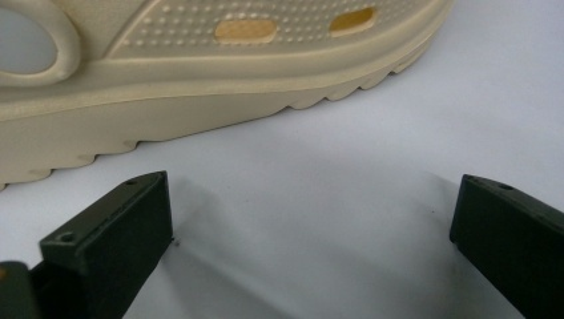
[request] Based on this photo, what's the distance between the point at (318, 152) and the point at (488, 259), in cm? Digits only.
[reply] 8
[request] I'd like the distance from the camera to the point at (478, 19). Answer in cm. Digits only.
[reply] 18
[request] Quick one: depth of the point at (370, 138), in cm? Digits only.
[reply] 14
[request] How big is the depth gap between the point at (252, 122) and the point at (334, 303), in cm? Digits only.
[reply] 4
